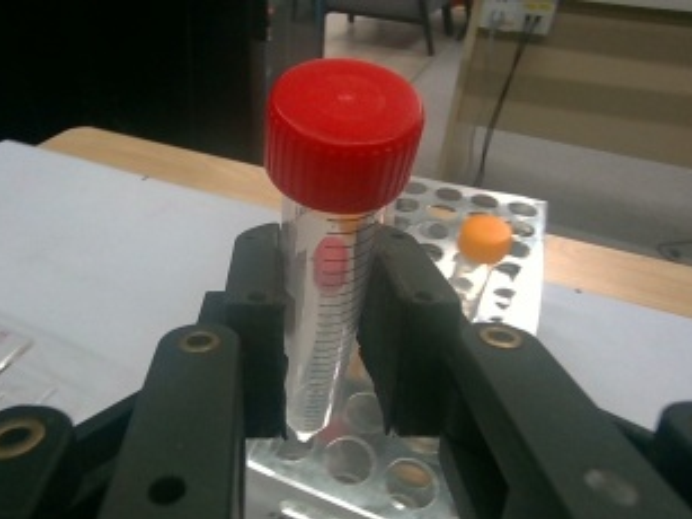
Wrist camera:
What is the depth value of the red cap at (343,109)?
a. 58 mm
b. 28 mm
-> a
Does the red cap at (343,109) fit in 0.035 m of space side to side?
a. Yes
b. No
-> a
